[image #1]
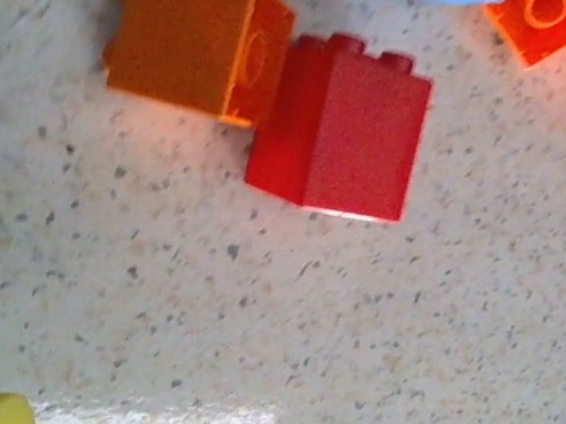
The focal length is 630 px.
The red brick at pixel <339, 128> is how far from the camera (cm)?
14.9 centimetres
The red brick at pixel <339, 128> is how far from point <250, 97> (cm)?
2.2 centimetres
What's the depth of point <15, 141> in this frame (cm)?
14.6 centimetres
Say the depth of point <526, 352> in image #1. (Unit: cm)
25.1 centimetres
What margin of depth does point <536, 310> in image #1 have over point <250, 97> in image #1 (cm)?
9.8 centimetres
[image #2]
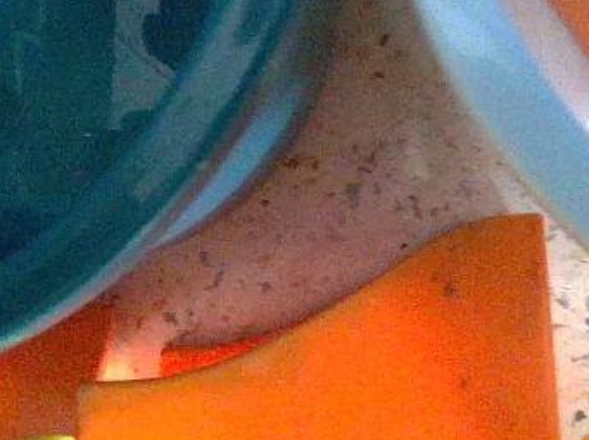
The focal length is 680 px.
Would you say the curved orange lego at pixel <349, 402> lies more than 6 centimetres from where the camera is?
Yes
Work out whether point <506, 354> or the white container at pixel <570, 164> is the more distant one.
Point <506, 354>
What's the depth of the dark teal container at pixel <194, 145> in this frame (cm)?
5.0 centimetres
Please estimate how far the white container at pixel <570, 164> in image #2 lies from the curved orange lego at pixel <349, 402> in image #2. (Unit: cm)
4.8 centimetres
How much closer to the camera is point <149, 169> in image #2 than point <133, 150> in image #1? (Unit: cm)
10.8 centimetres
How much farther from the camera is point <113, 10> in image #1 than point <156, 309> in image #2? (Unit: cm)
2.5 centimetres
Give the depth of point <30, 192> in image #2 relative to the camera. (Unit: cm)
12.3 centimetres
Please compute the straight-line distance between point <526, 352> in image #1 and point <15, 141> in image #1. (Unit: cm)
20.5 centimetres
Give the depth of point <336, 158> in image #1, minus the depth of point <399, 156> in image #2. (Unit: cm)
3.4 centimetres
